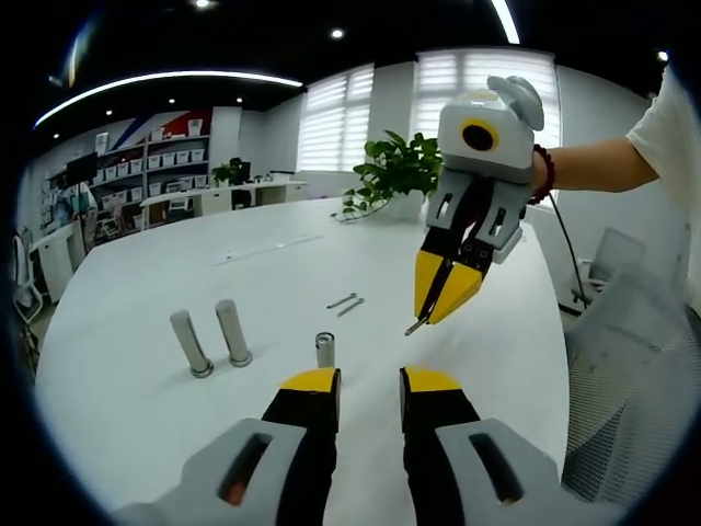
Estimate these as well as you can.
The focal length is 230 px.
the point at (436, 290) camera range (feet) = 0.5
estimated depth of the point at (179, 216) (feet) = 10.6
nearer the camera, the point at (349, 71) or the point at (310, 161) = point at (349, 71)
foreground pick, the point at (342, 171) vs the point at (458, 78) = point at (458, 78)
